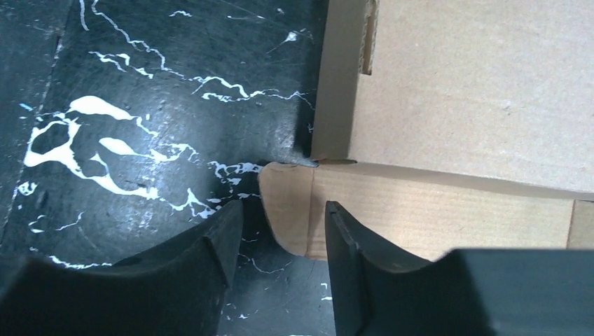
### Could you tell me how far to the left or right the cardboard seen at column 466, row 112 is from the fingers (inches)? Answer in JSON. Use signs: + is right.
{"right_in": 2.9}

### How far does the hand need to go straight ahead to be even with the cardboard seen at column 466, row 112 (inches)? Answer in JSON.
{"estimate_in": 0.4}

